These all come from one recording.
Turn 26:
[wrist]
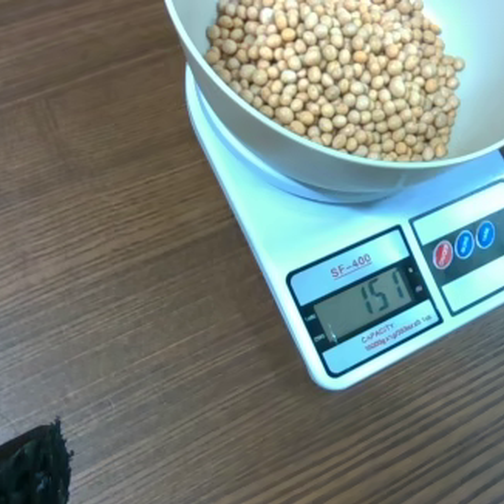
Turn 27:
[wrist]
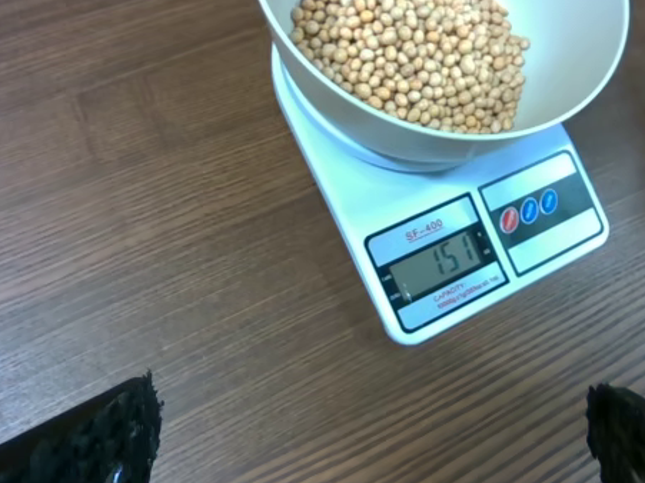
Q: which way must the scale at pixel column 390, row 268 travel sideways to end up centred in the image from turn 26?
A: left
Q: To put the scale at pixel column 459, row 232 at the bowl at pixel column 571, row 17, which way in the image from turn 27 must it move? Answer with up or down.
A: up
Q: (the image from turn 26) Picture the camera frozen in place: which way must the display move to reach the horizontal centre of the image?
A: left
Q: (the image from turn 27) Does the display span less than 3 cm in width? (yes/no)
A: yes
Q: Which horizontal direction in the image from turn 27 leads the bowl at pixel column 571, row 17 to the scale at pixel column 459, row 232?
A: left
